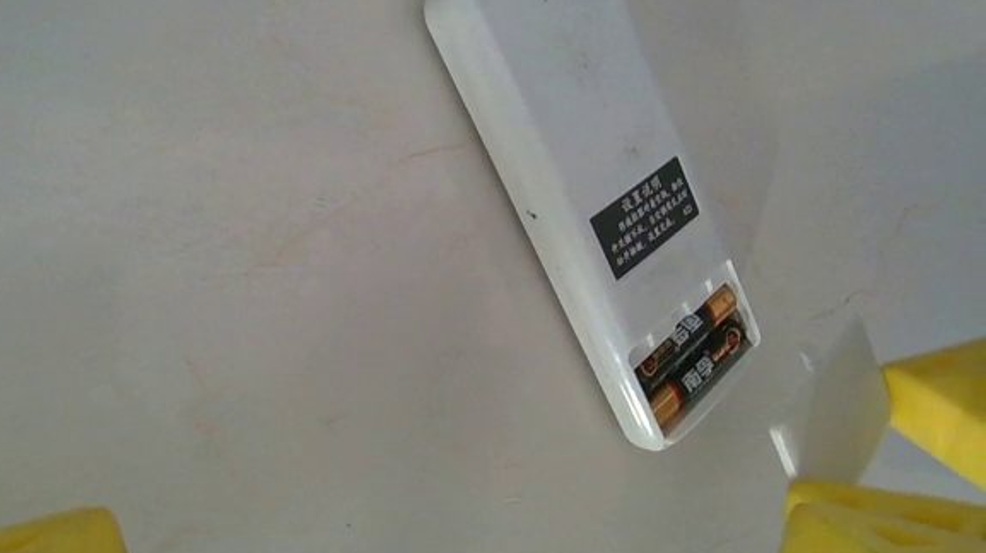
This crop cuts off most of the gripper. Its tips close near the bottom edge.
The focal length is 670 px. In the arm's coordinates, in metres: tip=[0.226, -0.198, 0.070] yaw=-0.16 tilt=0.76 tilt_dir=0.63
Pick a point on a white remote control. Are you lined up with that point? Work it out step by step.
White remote control: pixel (532, 28)
Going straight down, the gripper lands at: (303, 472)
Offset right in the image ≈ 0.046 m
Offset up in the image ≈ 0.098 m
Image right, in the arm's axes = (cos(yaw), sin(yaw)) = (cos(-0.16), sin(-0.16)) = (0.987, -0.159)
Image up, in the arm's axes = (-sin(yaw), cos(yaw)) = (0.159, 0.987)
Move = offset right × image right + offset up × image up = 0.046 × (0.987, -0.159) + 0.098 × (0.159, 0.987) = (0.061, 0.089) m
Target = tip + move = (0.226, -0.198) + (0.061, 0.089) = (0.287, -0.109) m
Length of the move = √(0.061² + 0.089²) = 0.108 m
Lined up (within 0.02 m)? 0.108 ≥ 0.02, so no
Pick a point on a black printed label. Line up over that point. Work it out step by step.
Black printed label: pixel (657, 207)
Going straight down, the gripper lands at: (303, 472)
Offset right in the image ≈ 0.087 m
Offset up in the image ≈ 0.060 m
Image right, in the arm's axes = (cos(yaw), sin(yaw)) = (cos(-0.16), sin(-0.16)) = (0.987, -0.159)
Image up, in the arm's axes = (-sin(yaw), cos(yaw)) = (0.159, 0.987)
Move = offset right × image right + offset up × image up = 0.087 × (0.987, -0.159) + 0.060 × (0.159, 0.987) = (0.095, 0.045) m
Target = tip + move = (0.226, -0.198) + (0.095, 0.045) = (0.321, -0.153) m
Length of the move = √(0.095² + 0.045²) = 0.105 m
Lined up to begin with (within 0.02 m)? 0.105 ≥ 0.02, so no
